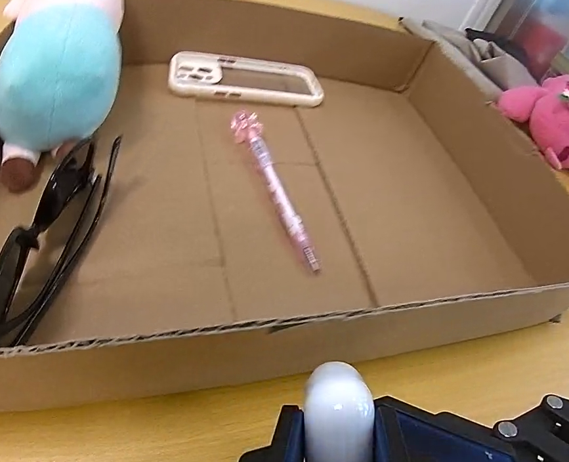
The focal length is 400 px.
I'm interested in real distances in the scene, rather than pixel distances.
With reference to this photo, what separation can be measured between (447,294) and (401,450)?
196 mm

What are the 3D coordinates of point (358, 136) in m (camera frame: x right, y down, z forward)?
(0.066, -0.090, 0.368)

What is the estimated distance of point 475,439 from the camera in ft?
0.33

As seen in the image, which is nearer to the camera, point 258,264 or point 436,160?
point 258,264

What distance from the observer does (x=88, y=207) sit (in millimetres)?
223

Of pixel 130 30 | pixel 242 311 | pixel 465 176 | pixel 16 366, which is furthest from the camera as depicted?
pixel 465 176

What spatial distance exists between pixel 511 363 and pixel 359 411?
0.20 metres

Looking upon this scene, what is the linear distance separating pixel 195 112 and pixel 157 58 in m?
0.10

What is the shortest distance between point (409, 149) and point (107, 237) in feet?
0.94

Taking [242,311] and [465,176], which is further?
[465,176]

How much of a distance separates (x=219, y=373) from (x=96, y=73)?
0.20 m

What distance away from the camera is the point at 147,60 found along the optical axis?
14.59 inches

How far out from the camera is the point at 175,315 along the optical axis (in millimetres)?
200

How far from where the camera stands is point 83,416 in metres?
0.16

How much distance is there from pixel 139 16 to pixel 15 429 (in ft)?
1.15

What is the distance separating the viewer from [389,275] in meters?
0.26

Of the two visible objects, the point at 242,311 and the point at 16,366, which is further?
the point at 242,311

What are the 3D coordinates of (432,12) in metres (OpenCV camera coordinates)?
(0.346, -0.580, 0.877)

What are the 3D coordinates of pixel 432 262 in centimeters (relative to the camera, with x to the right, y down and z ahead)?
(10.6, 2.1, 27.8)

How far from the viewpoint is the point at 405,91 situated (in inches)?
18.79

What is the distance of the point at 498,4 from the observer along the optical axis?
860 mm

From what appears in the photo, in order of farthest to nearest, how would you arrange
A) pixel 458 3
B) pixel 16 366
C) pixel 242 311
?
pixel 458 3, pixel 242 311, pixel 16 366

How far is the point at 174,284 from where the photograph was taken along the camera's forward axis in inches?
8.38
